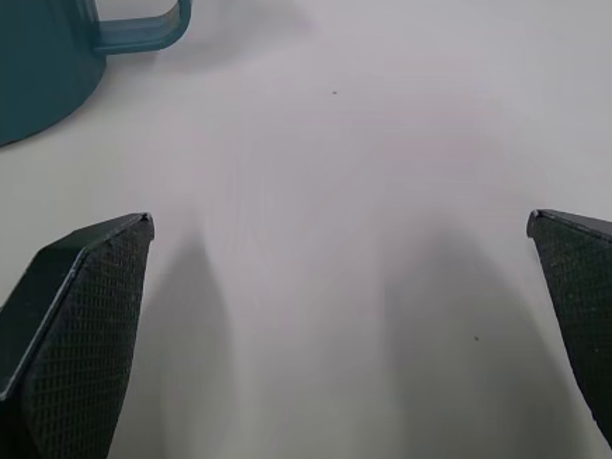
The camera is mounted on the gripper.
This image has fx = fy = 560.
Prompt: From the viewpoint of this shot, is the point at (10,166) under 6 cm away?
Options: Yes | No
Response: No

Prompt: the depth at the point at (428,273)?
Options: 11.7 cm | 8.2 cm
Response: 11.7 cm

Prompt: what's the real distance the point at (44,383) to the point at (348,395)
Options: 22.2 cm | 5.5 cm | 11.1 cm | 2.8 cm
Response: 5.5 cm

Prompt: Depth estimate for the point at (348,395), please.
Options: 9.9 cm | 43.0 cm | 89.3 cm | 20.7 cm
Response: 9.9 cm

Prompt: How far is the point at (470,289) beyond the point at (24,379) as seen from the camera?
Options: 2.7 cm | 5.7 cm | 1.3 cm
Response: 5.7 cm

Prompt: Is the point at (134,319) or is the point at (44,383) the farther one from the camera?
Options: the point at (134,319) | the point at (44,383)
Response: the point at (134,319)

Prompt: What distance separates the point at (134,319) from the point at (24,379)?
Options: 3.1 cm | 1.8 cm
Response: 3.1 cm

